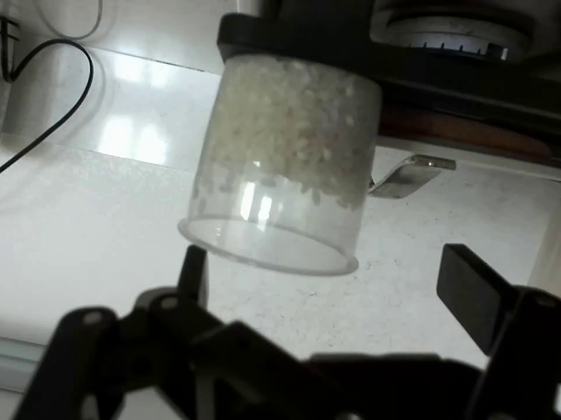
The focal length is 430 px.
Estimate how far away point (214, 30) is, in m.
0.354
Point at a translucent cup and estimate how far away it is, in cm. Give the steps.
Pixel: (283, 174)
Endpoints: (264, 267), (305, 62)
Size in pixels = √((305 − 264)² + (267 − 62)²) = 209 px
True size ≈ 6.4 cm
Depth = focal length × true size / size in pixels = 430 × 6.4 / 209 = 13.2 cm
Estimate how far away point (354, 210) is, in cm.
14.5
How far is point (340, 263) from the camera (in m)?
0.145
